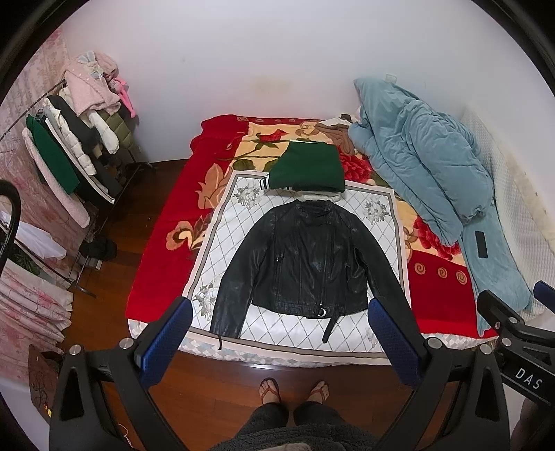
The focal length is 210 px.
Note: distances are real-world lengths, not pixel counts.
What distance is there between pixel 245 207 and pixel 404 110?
104.1 centimetres

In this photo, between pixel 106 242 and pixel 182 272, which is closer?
pixel 182 272

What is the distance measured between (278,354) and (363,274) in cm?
43.1

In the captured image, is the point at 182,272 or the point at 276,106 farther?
the point at 276,106

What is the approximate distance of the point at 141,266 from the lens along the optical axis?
78.7 centimetres

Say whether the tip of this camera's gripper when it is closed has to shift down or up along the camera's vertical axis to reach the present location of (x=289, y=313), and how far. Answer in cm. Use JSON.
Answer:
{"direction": "down", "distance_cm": 22.8}

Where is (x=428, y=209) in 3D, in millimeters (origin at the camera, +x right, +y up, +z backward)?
(745, 132, -870)

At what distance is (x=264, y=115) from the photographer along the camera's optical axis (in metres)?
1.429

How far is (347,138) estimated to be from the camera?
1206 millimetres

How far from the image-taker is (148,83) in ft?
3.680

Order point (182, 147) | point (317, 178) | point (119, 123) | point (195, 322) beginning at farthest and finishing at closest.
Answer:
1. point (182, 147)
2. point (119, 123)
3. point (317, 178)
4. point (195, 322)

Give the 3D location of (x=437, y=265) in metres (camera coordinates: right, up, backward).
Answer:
(0.730, -0.139, -0.776)

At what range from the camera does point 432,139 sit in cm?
77.4

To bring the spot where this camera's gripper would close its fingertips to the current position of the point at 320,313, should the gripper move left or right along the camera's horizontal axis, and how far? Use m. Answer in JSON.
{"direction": "right", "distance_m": 0.140}

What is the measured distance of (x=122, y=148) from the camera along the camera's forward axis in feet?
4.057

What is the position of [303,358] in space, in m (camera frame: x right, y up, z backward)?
(0.082, -0.423, -0.641)

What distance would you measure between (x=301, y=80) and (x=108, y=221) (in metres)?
1.967

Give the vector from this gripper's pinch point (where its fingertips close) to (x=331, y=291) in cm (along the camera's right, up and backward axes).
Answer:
(18.5, -16.5, -59.3)

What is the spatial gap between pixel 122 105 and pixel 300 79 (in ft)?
4.793

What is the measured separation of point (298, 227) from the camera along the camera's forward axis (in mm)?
882

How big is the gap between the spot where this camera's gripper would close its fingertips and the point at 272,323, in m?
0.602

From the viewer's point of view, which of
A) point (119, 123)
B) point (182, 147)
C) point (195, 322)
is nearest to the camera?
point (195, 322)

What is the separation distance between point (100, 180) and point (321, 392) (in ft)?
6.577

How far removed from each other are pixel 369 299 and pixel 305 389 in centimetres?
64.1

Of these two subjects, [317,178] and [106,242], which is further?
[106,242]

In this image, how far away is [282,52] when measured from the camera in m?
0.993

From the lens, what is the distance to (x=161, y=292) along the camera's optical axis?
0.730 m
